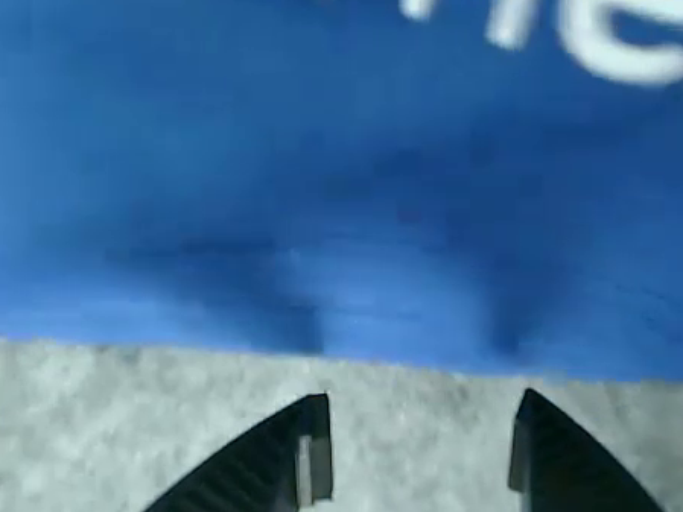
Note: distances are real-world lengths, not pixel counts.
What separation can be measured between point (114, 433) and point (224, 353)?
0.097ft

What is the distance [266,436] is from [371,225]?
42 millimetres

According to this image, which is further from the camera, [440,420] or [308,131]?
[440,420]

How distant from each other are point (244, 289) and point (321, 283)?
0.01 meters

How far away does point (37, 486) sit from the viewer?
14.5cm

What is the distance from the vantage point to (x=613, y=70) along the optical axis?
11.5 centimetres

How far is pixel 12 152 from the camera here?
0.379 ft

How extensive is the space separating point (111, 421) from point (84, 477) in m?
0.02

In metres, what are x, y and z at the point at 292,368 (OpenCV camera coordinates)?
(-0.010, 0.023, 0.136)

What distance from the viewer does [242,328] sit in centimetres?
13.1

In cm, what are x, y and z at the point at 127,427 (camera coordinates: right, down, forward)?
(-4.3, 3.5, 14.0)

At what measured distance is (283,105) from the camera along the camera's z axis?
11.5cm

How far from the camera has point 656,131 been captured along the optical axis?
12.0cm

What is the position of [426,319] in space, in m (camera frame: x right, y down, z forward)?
(0.017, 0.012, 0.133)

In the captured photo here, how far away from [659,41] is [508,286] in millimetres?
49

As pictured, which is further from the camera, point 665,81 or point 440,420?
point 440,420

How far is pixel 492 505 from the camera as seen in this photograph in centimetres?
15.4

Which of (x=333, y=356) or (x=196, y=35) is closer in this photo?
(x=196, y=35)

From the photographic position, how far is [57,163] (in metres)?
0.12

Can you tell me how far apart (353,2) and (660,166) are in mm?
61

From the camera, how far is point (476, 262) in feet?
0.42
